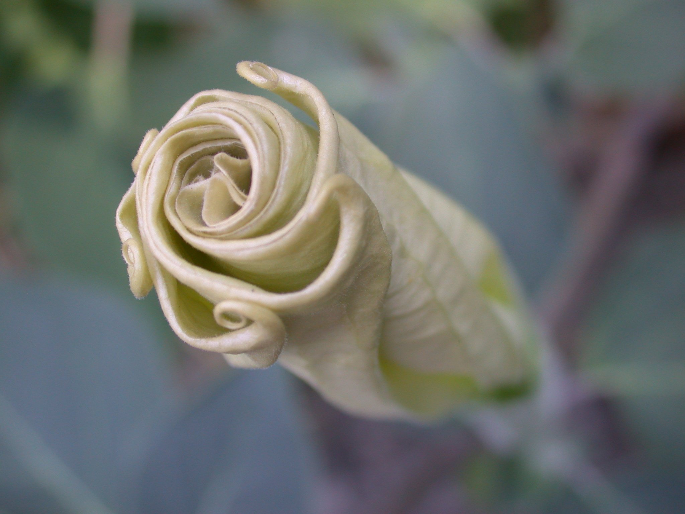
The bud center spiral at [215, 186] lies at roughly 13.8 centimetres from the camera.
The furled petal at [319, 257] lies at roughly 13.4 centimetres from the camera.
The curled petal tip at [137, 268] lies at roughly 13.5 centimetres from the camera.
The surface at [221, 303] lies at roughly 12.7 centimetres from the camera.
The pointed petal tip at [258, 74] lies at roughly 13.6 centimetres from the camera.
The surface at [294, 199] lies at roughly 13.1 centimetres from the camera.
